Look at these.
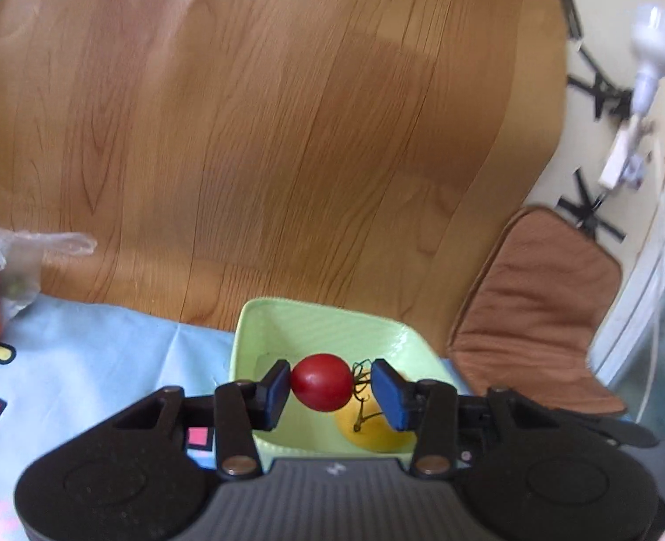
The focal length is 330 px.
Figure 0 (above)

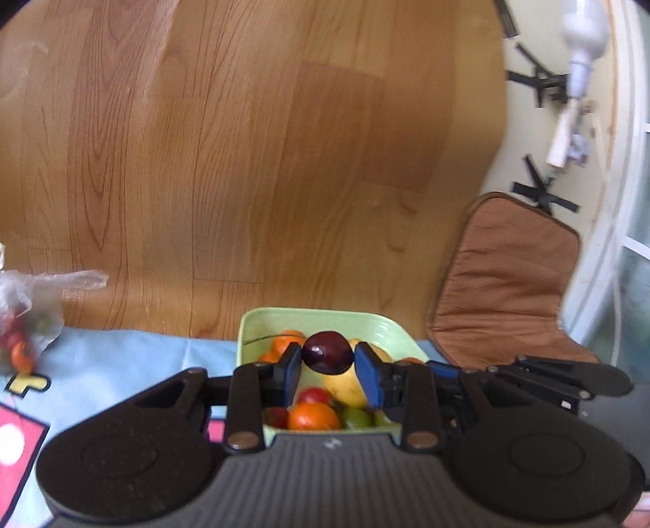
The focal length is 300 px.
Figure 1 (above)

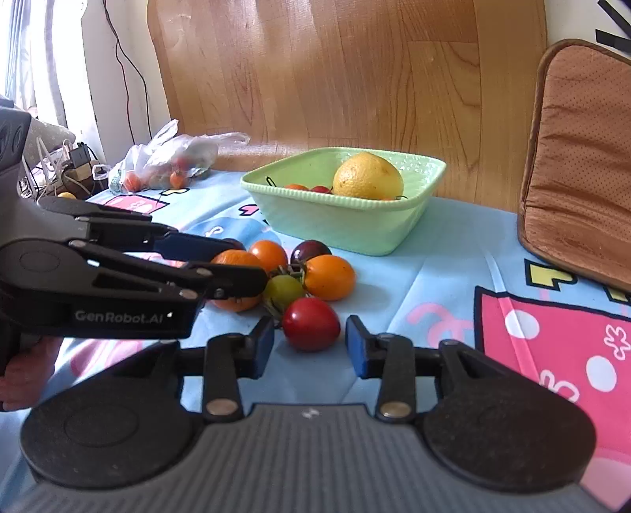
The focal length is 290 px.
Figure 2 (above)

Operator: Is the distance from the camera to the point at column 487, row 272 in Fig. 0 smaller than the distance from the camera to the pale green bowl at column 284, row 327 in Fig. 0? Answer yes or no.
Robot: no
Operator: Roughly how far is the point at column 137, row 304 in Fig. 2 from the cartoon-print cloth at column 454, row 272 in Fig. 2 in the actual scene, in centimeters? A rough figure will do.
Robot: The estimated distance from the cartoon-print cloth at column 454, row 272 in Fig. 2 to the point at column 137, row 304 in Fig. 2 is 20 centimeters.
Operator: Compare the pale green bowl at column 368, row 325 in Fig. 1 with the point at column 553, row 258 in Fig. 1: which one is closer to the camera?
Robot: In the depth comparison of the pale green bowl at column 368, row 325 in Fig. 1 and the point at column 553, row 258 in Fig. 1, the closer one is the pale green bowl at column 368, row 325 in Fig. 1.
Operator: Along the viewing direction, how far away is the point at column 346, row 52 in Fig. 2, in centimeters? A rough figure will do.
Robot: The distance between the lens and the point at column 346, row 52 in Fig. 2 is 33 centimeters.
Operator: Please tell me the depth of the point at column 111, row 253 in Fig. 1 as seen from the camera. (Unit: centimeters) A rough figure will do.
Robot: The estimated depth of the point at column 111, row 253 in Fig. 1 from the camera is 30 centimeters.
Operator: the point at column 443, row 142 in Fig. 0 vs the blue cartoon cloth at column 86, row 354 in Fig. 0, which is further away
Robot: Comparing the blue cartoon cloth at column 86, row 354 in Fig. 0 and the point at column 443, row 142 in Fig. 0, the more distant object is the point at column 443, row 142 in Fig. 0.
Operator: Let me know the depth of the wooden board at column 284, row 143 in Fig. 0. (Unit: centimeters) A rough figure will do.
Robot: From where the picture was taken, the wooden board at column 284, row 143 in Fig. 0 is about 28 centimeters away.
